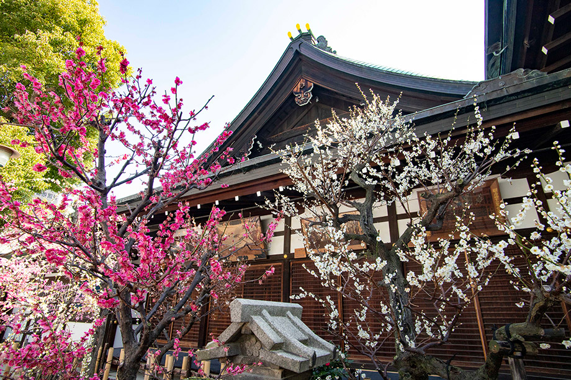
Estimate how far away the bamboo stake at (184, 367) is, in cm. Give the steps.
Endpoints: (186, 356), (182, 378)
True span ≈ 41.2 cm
Span in pixels = √((186 - 182)² + (378 - 356)²) = 22 px
Focal length ≈ 290 px
Distance = focal length · true span / span in pixels = 290 · 41.2 / 22 = 543.1 cm
